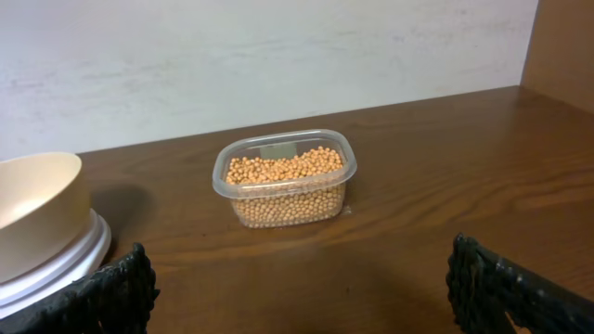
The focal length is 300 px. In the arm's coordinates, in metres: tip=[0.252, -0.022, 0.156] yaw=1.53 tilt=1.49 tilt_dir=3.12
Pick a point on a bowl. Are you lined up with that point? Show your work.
Bowl: pixel (52, 176)
Spot straight below the gripper: below the picture
Gap right in the picture ≈ -0.305 m
Gap up in the picture ≈ 0.237 m
Picture right, in the arm's axes = (cos(yaw), sin(yaw)) = (cos(1.53), sin(1.53)) = (0.041, 0.999)
Picture up, in the arm's axes = (-sin(yaw), cos(yaw)) = (-0.999, 0.041)
Move = gap right * picture right + gap up * picture up = -0.305 * (0.041, 0.999) + 0.237 * (-0.999, 0.041) = (-0.249, -0.295) m
Target = tip + move = (0.252, -0.022) + (-0.249, -0.295) = (0.003, -0.317) m
Distance to move = sqrt((-0.249)^2 + (-0.295)^2) = 0.386 m
Lined up (within 0.02 m)? 0.386 >= 0.02, so no
